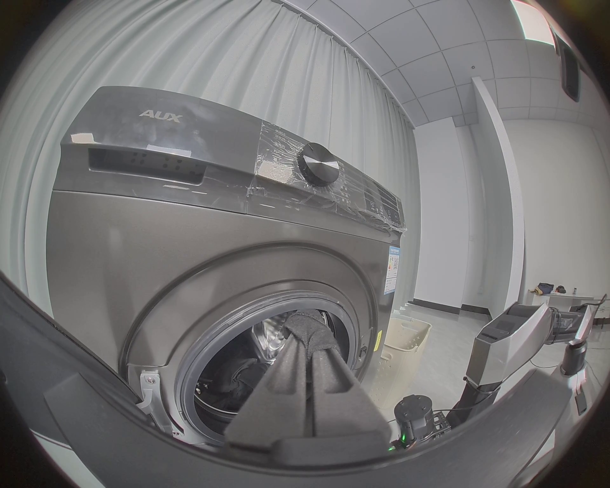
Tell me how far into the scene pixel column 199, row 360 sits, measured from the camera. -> approximately 5.5 in
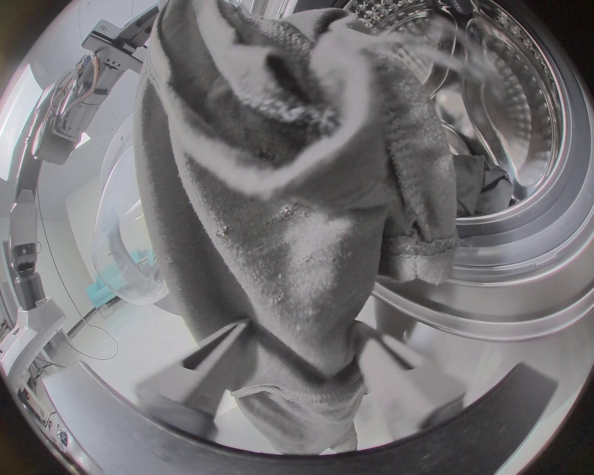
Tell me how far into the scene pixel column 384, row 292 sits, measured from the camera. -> approximately 7.2 in
